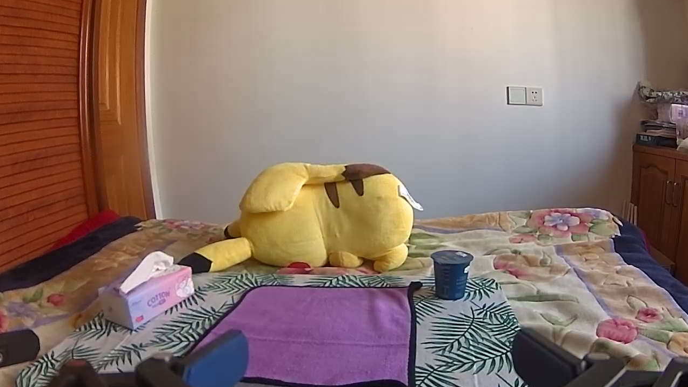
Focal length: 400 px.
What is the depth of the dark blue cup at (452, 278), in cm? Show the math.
Physical size ~ 8.2 cm
Edges: (452, 249), (452, 299)
Size in pixels = 299 - 249 = 50 px
Distance from the camera = focal length * physical size / size in pixels = 400 * 8.2 / 50 = 65.6 cm
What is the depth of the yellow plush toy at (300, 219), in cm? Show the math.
Physical size ~ 21.7 cm
Edges: (300, 163), (300, 261)
Size in pixels = 261 - 163 = 98 px
Distance from the camera = focal length * physical size / size in pixels = 400 * 21.7 / 98 = 88.6 cm
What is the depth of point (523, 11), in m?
1.568
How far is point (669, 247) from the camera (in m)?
1.379
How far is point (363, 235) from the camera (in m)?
0.837
